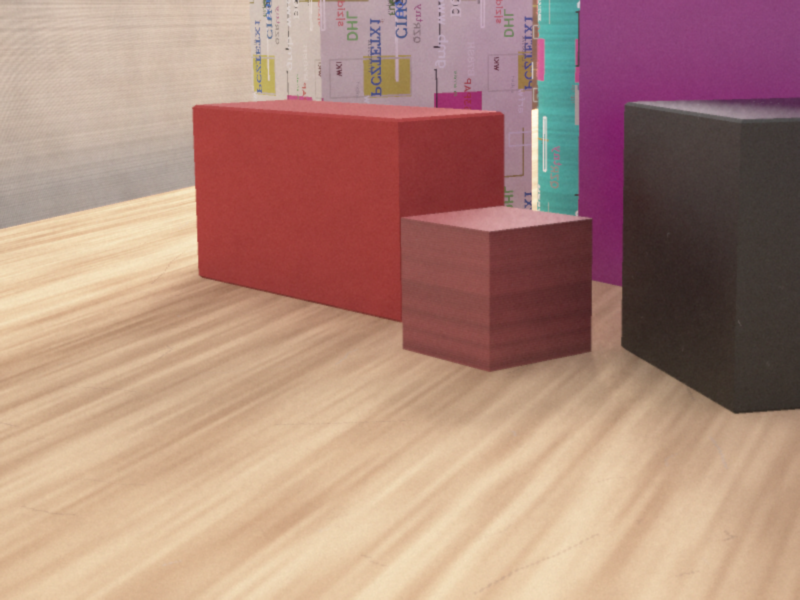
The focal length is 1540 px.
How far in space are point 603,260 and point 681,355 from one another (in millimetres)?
146

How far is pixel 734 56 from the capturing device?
46.2cm

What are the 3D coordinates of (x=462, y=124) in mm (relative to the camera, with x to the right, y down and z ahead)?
(19, -53, 466)

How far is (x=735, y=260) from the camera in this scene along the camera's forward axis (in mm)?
347

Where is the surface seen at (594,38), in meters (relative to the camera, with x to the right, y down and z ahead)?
(0.065, -0.087, 0.516)

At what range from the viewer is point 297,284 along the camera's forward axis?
1.640 feet

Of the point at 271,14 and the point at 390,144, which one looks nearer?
the point at 390,144

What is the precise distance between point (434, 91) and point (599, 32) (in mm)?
95

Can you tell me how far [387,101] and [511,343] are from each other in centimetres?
20.3

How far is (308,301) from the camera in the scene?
498mm

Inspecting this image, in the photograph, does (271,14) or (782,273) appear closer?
(782,273)

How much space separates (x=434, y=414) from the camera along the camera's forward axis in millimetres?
357

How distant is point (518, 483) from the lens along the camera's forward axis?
0.304 meters

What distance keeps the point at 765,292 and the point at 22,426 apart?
171 mm

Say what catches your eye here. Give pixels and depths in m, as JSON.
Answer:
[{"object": "block", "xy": [333, 192], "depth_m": 0.479}]

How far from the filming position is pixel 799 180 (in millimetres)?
346

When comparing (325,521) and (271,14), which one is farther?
(271,14)

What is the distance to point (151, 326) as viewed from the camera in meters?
0.462
